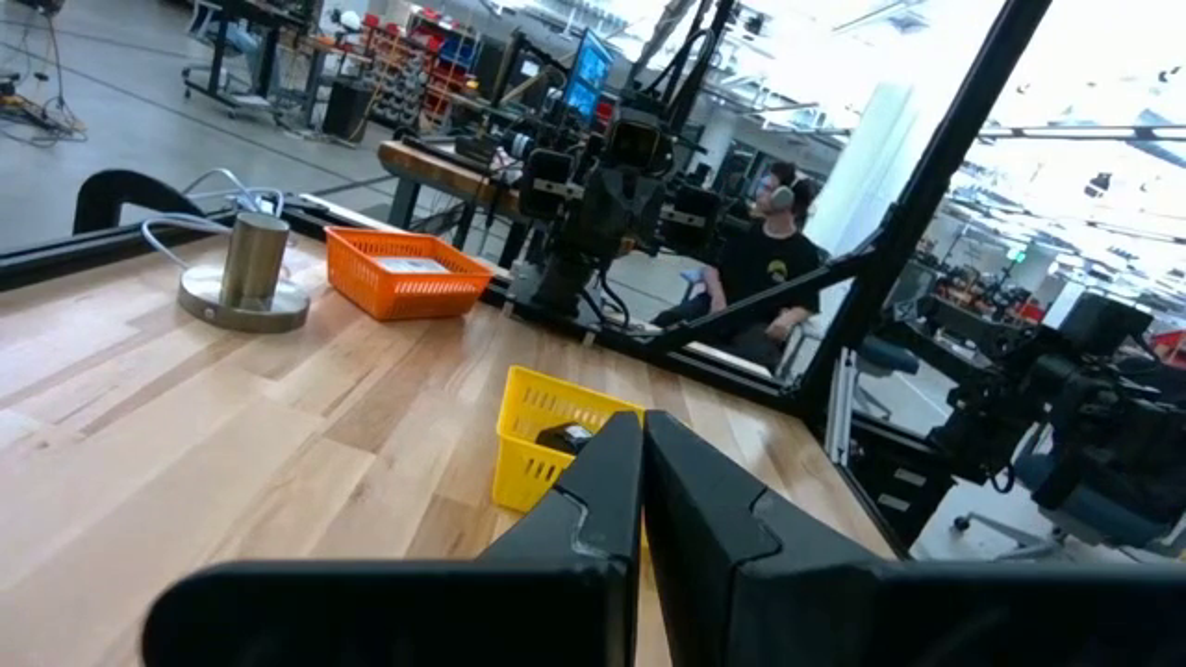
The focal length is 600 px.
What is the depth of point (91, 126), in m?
3.294
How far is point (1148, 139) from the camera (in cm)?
372.9
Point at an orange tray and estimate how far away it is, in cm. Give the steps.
Pixel: (393, 295)
Edges: (328, 270), (485, 285)
Apparent size = √((485 − 328)² + (285 − 270)²) = 158 px
Real size ≈ 16.5 cm
Depth = focal length × real size ÷ apparent size = 600 × 16.5 ÷ 158 = 62.7 cm
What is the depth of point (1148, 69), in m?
3.667
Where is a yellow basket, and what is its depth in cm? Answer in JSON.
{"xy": [545, 401], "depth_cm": 49.1}
